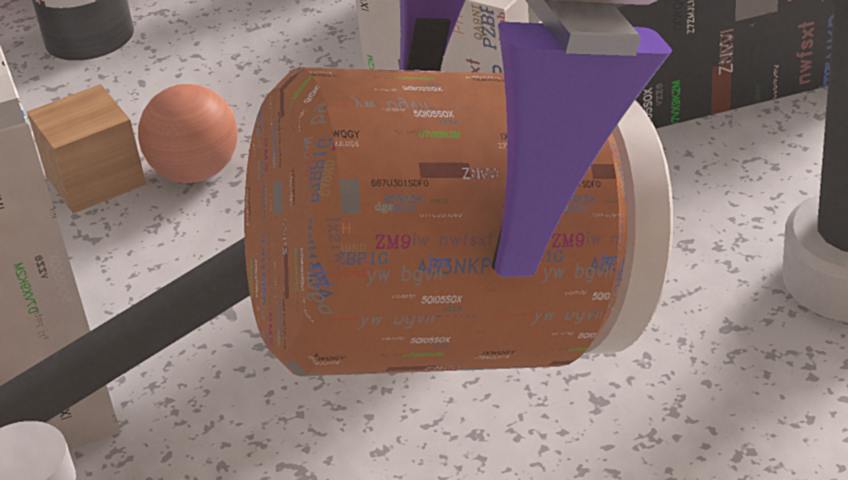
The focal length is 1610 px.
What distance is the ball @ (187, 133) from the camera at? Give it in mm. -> Roughly 894 millimetres
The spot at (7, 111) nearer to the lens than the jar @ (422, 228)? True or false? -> False
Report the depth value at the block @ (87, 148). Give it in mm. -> Roughly 903 millimetres
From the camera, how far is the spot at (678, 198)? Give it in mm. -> Roughly 880 millimetres
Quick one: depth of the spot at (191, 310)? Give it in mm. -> Roughly 651 millimetres
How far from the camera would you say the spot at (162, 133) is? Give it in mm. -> Roughly 896 millimetres
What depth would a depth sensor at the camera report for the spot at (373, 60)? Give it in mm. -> Roughly 788 millimetres
